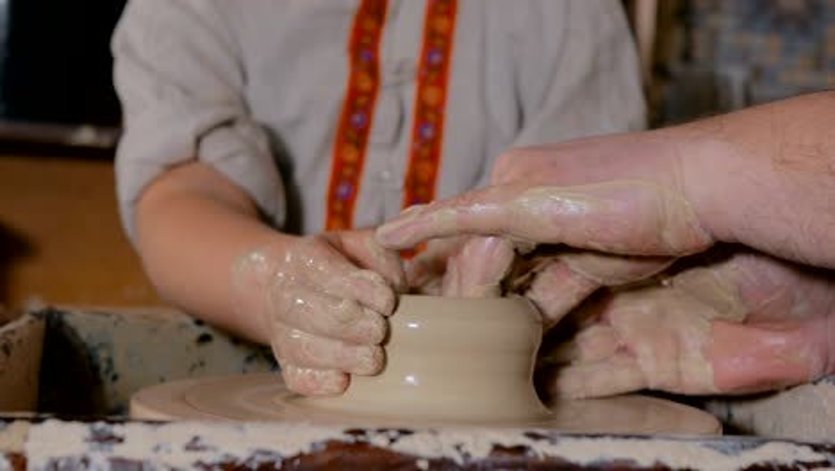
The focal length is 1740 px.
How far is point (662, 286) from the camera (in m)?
0.986
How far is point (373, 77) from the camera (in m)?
1.253
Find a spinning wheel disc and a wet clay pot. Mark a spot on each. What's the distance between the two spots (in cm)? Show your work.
Spinning wheel disc: pixel (297, 411), depth ~ 85.5 cm
Wet clay pot: pixel (452, 364), depth ~ 85.3 cm
Difference across the image ~ 8.0 cm
Depth difference = 85.5 - 85.3 = 0.2 cm
Distance = sqrt(difference across the image**2 + depth difference**2) = sqrt(8.0**2 + 0.2**2) = 8.0 cm
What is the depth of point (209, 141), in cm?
117.4
